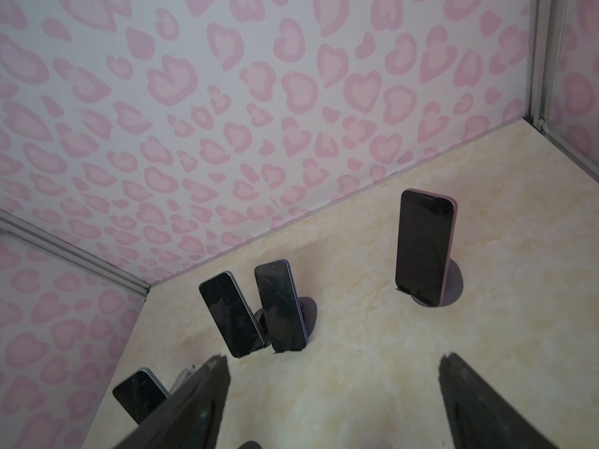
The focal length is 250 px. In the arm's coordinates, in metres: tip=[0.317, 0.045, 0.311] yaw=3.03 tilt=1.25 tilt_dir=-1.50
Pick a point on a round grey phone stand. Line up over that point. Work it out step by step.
Round grey phone stand: pixel (455, 279)
Going straight down, the gripper lands at: (453, 436)
Gap right in the picture ~ 0.059 m
Gap up in the picture ~ 0.176 m
Picture right, in the arm's axes = (cos(yaw), sin(yaw)) = (cos(3.03), sin(3.03)) = (-0.994, 0.111)
Picture up, in the arm's axes = (-sin(yaw), cos(yaw)) = (-0.111, -0.994)
Move = gap right * picture right + gap up * picture up = 0.059 * (-0.994, 0.111) + 0.176 * (-0.111, -0.994) = (-0.078, -0.168) m
New position = tip + move = (0.317, 0.045) + (-0.078, -0.168) = (0.239, -0.123) m
Length of the move = sqrt((-0.078)**2 + (-0.168)**2) = 0.185 m
Lined up before moving (within 0.02 m)? 0.185 >= 0.02, so no
